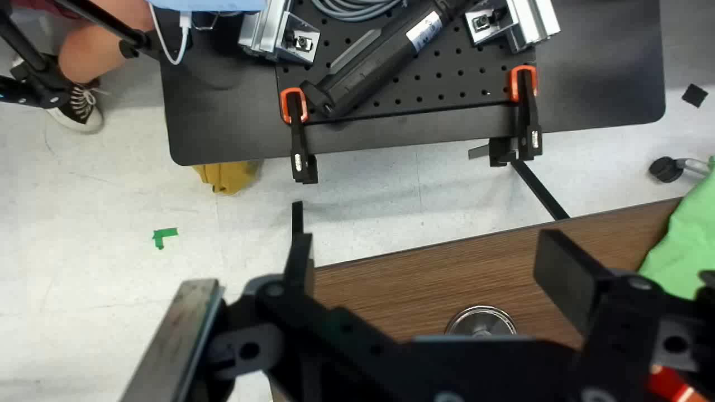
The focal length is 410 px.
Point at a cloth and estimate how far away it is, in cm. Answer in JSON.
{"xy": [229, 176], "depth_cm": 112.9}
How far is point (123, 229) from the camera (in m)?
1.238
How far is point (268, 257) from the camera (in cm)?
125.5
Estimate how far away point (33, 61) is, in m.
0.943
